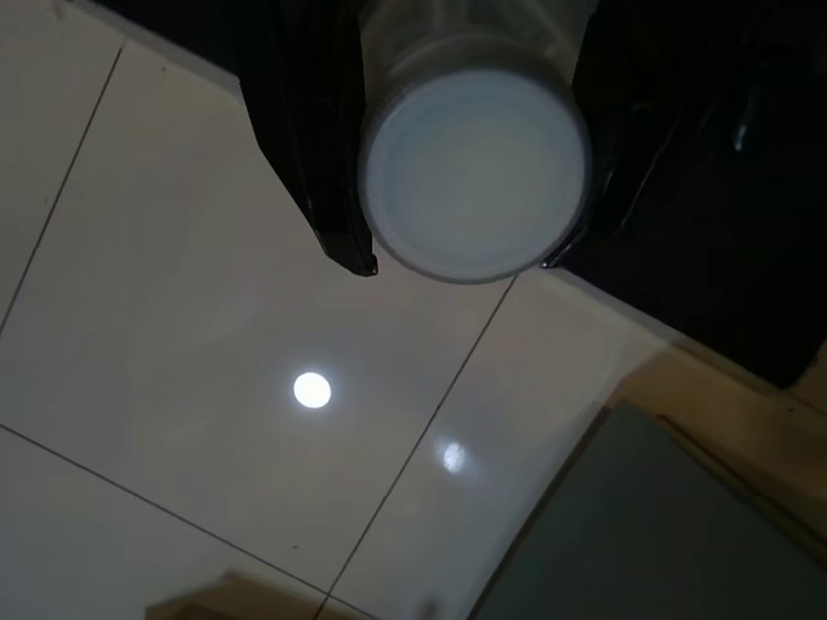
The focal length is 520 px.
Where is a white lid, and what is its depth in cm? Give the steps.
Location: (474, 158)
Opposite edges: (362, 175), (586, 175)
Size in the image = 586 - 362 = 224 px
Real size: about 3.3 cm
Distance = focal length * real size / size in the image = 520 * 3.3 / 224 = 7.7 cm
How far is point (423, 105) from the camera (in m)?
0.07
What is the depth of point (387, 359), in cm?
74.1
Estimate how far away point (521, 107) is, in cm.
6.9
